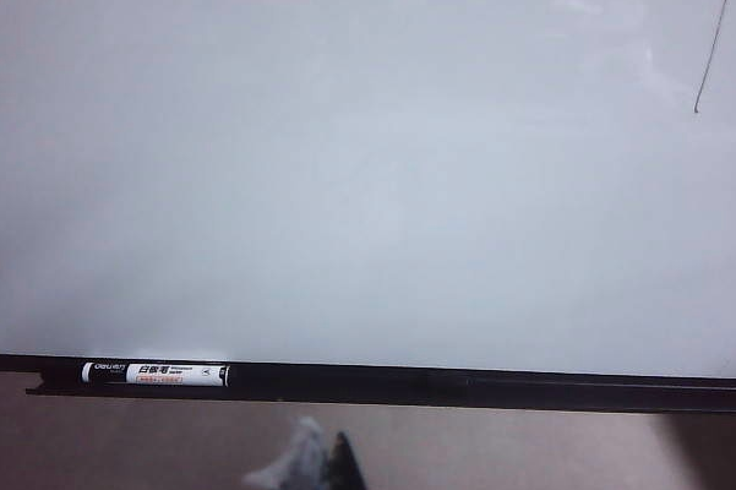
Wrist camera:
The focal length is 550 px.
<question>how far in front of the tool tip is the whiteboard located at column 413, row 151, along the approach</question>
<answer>299 millimetres</answer>
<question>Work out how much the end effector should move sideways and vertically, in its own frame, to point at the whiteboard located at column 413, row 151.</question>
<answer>30 millimetres to the right, then 58 millimetres down</answer>
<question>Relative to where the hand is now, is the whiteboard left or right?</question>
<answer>right</answer>
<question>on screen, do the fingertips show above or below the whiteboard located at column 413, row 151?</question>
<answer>below</answer>
